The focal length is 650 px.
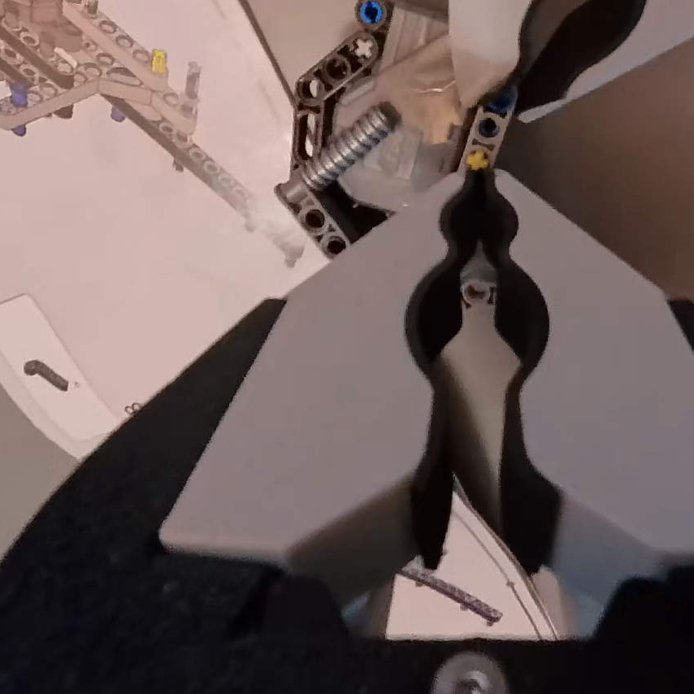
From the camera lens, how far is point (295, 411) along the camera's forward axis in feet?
0.275

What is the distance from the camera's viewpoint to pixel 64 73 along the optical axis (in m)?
0.184

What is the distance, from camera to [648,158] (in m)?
0.168

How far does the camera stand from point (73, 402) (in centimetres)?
24.3

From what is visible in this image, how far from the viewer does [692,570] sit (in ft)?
0.202

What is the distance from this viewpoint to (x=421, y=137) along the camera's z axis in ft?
0.480

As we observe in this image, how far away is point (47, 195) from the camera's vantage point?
20.6 cm

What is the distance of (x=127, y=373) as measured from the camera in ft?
0.769
